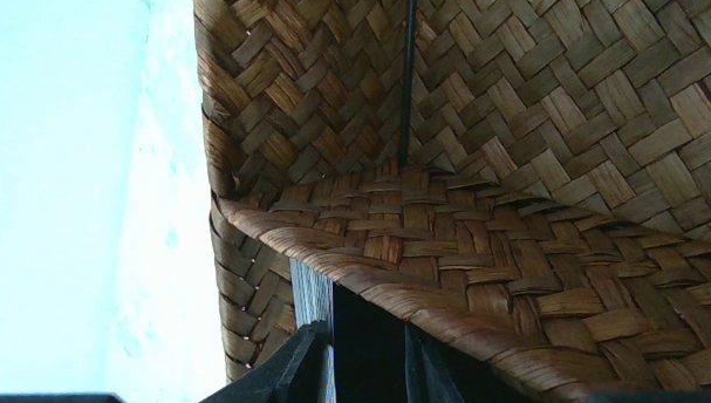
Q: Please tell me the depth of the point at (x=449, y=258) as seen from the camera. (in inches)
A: about 4.4 in
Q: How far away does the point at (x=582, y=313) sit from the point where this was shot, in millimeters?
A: about 92 mm
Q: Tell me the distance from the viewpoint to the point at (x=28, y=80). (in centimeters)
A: about 30.0 cm
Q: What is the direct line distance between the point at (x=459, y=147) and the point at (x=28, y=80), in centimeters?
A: about 26.5 cm
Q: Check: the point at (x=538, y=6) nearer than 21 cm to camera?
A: yep
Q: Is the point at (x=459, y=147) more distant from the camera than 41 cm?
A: nope
